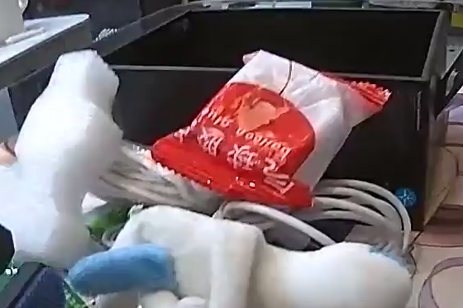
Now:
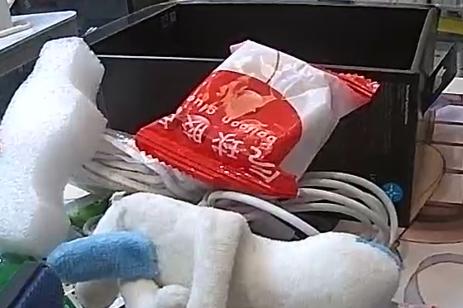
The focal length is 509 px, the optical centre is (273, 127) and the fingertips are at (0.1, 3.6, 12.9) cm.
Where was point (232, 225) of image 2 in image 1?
[248, 237]
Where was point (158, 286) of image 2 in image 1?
[177, 298]
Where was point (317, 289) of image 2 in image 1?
[331, 298]
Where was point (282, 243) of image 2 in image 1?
[297, 253]
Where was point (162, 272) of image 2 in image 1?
[180, 284]
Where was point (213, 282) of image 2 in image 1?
[230, 294]
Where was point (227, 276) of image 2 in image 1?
[244, 287]
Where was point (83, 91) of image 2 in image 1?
[98, 104]
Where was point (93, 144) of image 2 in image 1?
[109, 156]
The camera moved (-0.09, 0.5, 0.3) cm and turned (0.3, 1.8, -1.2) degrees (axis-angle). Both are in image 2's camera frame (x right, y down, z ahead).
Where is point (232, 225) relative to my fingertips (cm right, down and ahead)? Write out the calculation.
Match in image 1: (248, 237)
Lens distortion: too large to triangulate
Depth ≈ 13.6 cm
Right of the camera = (x - centre x) × depth / focal length = (232 - 273) × 13.6 / 509 = -1.1 cm
Down from the camera = (y - centre y) × depth / focal length = (225 - 127) × 13.6 / 509 = 2.6 cm
Offset = (right, down, depth) - fingertips = (-1.1, 2.6, 13.6) - (0.1, 3.6, 12.9) = (-1.2, -1.0, 0.7) cm
Would closing now pinch that exact spot? maybe
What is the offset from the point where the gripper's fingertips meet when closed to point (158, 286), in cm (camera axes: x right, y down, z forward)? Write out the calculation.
Match in image 1: (177, 298)
Lens distortion: noticeable, but triangulation still works here
With the camera's turn undone = (177, 298) rotated by (-0.3, -1.8, 1.2) degrees = (157, 300)
Disparity in y = 300 - 286 = 14 px
Pixels from centre = 300 - 127 = 173 px
Depth = (focal length × move down - pixels from centre × move ahead) / disparity = (509 × 0.5 - 173 × 0.3) / 14 = (254.5 - 51.9) / 14 = 202.6 / 14 = 14.5 cm
Right of the camera ≈ -3.4 cm
Down from the camera ≈ 4.8 cm
Offset = (right, down, depth) - fingertips = (-3.4, 4.8, 14.5) - (0.1, 3.6, 12.9) = (-3.5, 1.2, 1.6) cm
Would closing now pinch that exact spot? maybe
